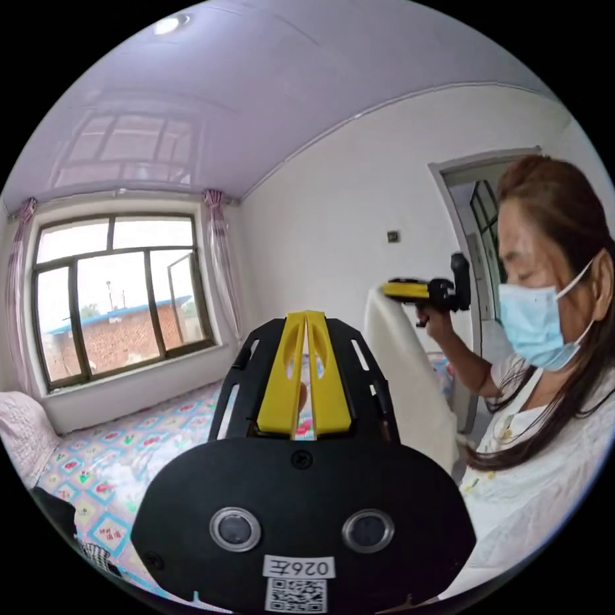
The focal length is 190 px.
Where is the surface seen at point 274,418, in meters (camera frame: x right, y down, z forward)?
(-0.012, 0.042, 0.062)

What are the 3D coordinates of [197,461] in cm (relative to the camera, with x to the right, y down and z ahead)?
(-3.5, 4.7, 4.0)

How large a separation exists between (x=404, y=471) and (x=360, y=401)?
33 millimetres

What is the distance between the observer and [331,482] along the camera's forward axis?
3.8 cm

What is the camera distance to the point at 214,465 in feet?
0.13

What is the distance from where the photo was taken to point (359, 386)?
0.07m

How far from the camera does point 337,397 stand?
0.232ft

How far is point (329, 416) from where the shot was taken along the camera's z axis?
0.210ft

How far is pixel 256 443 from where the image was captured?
0.05 metres

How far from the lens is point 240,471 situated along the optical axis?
0.129 feet

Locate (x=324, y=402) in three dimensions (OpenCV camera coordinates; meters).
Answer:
(0.007, 0.038, 0.069)

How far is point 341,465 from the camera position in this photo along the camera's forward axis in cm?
4.2

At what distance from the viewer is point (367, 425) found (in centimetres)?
5.9
